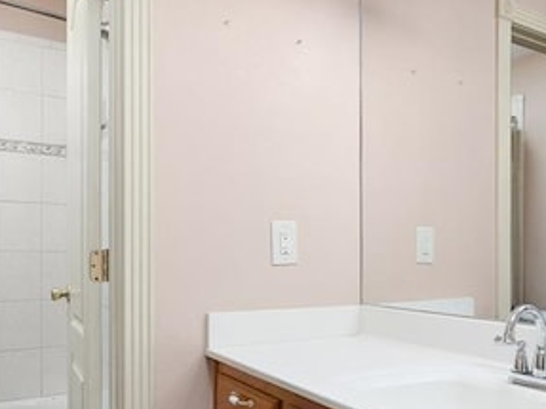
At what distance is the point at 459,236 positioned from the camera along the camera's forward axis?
60.8 inches

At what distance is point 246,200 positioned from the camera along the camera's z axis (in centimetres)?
159

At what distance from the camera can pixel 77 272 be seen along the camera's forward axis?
175cm

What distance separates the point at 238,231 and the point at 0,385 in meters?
1.85

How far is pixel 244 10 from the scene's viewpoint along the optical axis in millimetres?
1646

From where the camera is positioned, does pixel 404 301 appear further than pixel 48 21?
No

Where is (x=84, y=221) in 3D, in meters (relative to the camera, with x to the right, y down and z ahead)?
(-0.54, 0.06, 1.64)

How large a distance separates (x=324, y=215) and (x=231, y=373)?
1.94ft

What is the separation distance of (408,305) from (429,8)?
2.96ft

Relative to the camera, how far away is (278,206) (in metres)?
1.64

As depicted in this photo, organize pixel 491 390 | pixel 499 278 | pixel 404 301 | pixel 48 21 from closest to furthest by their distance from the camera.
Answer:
pixel 491 390, pixel 499 278, pixel 404 301, pixel 48 21

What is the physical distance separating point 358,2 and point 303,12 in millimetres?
244

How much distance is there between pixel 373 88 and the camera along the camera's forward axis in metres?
1.81

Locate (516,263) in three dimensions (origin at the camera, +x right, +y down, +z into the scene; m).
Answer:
(0.62, 0.15, 1.34)

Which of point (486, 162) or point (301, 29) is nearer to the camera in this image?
point (486, 162)

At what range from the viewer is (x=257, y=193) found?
1.60m

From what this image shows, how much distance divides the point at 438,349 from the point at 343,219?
525mm

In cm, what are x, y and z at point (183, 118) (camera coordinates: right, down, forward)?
(-23, -22, 152)

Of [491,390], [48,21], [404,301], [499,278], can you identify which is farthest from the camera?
[48,21]

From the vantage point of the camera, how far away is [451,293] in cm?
151

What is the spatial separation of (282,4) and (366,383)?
116 centimetres

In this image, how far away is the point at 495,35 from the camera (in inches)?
57.5
